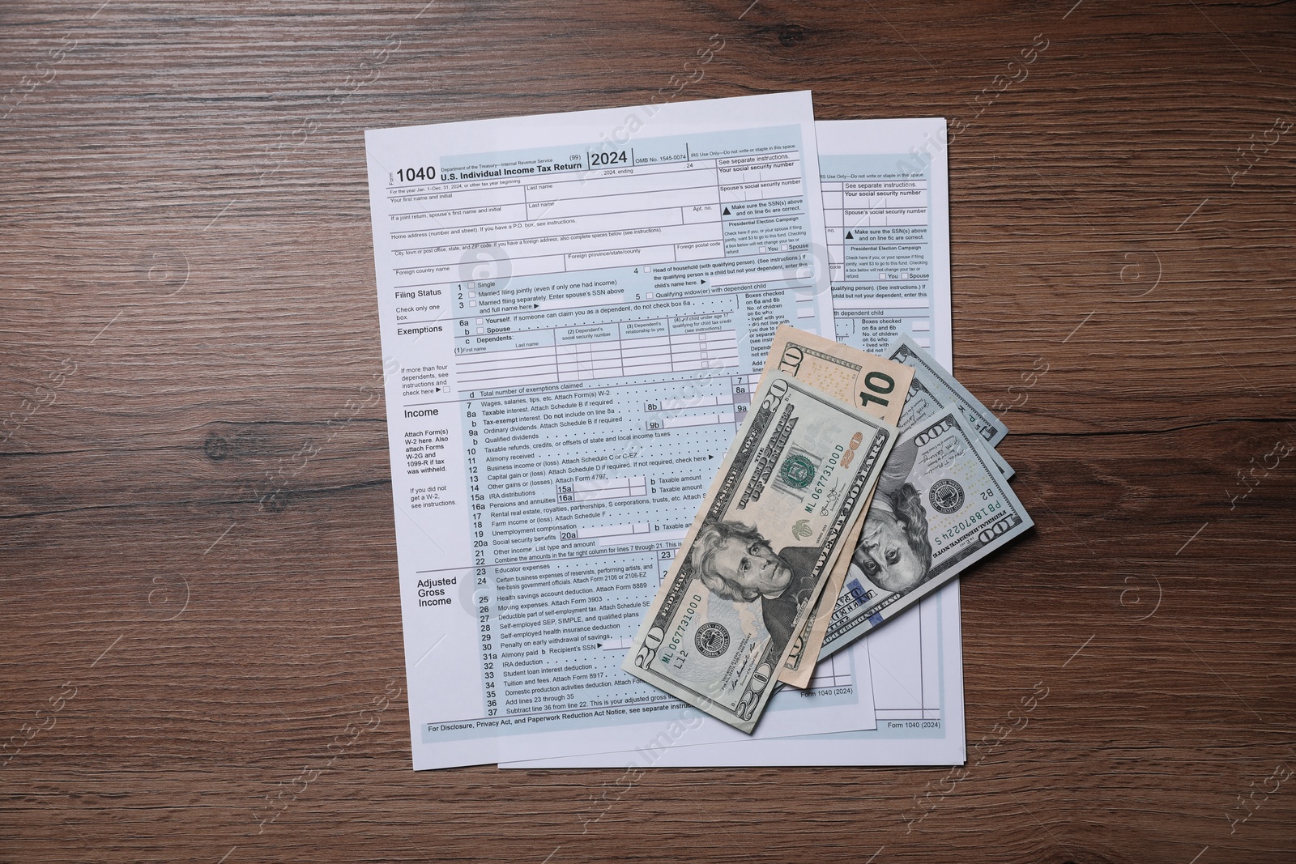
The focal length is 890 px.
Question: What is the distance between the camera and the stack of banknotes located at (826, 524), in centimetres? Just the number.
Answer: 40.6

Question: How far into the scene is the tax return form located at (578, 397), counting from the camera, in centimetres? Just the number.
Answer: 41.4

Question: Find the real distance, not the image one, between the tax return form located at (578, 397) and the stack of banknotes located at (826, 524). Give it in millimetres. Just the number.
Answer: 128

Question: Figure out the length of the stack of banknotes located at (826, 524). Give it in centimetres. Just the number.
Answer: 19.4

